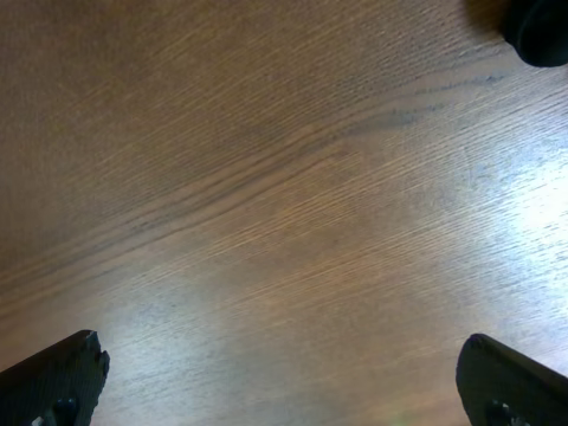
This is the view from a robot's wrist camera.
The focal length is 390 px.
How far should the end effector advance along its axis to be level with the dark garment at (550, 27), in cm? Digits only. 13.2
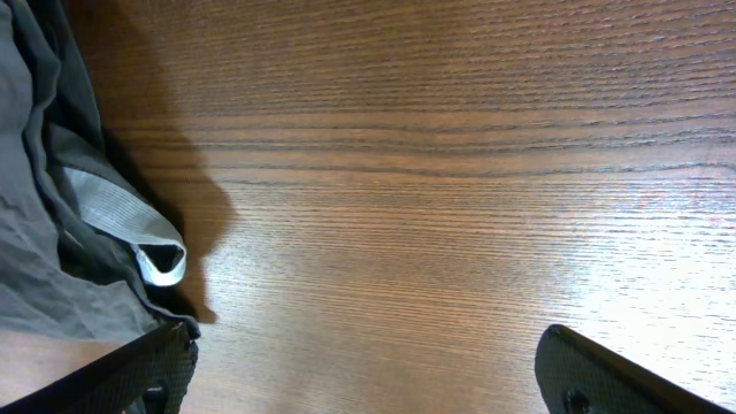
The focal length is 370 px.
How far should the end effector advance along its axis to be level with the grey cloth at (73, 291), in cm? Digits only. 12.2
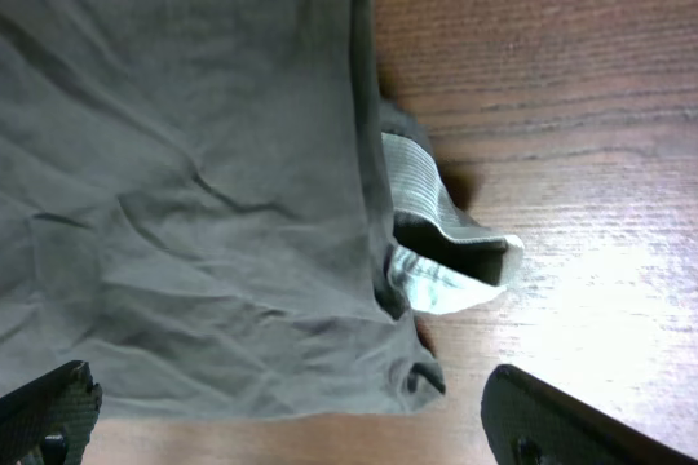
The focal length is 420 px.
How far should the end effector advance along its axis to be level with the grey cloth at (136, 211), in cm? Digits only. 11.3
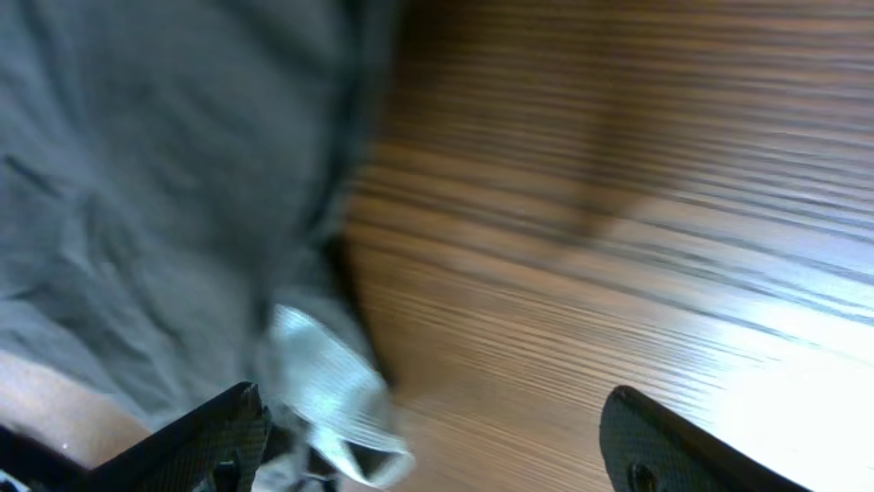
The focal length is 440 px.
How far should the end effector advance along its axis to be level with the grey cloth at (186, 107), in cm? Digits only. 6.8
